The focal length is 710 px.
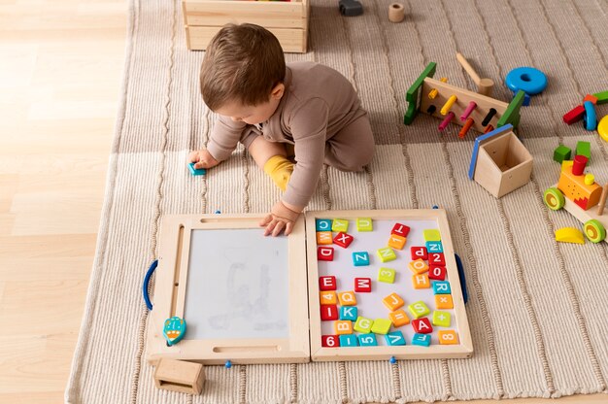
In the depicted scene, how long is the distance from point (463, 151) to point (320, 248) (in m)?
0.42

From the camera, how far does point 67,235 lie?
138 cm

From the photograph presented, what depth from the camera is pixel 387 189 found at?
4.75 ft

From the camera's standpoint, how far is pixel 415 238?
4.38ft

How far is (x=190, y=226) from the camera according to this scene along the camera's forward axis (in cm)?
133

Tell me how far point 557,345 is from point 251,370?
1.71 ft

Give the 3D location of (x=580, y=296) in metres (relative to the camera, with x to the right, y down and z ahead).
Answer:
(0.50, 0.17, 1.27)

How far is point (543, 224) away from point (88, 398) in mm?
894

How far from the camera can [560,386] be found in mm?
1157

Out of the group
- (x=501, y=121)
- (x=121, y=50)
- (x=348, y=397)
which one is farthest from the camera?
(x=121, y=50)

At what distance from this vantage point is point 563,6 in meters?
1.88

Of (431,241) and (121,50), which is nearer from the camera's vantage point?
(431,241)

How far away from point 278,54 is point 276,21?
0.54 meters

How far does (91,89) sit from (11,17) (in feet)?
1.34

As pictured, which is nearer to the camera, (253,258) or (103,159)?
(253,258)

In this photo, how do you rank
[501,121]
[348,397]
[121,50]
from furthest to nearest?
[121,50], [501,121], [348,397]

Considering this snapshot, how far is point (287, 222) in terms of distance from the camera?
52.2 inches

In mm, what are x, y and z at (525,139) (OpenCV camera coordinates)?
(483, -136, 1541)

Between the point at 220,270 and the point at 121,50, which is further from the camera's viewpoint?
the point at 121,50

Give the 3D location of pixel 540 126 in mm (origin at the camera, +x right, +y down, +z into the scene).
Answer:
(524, -167, 1568)

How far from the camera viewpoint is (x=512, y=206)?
142 centimetres

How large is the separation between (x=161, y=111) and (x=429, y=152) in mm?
609

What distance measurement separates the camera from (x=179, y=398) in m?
1.15
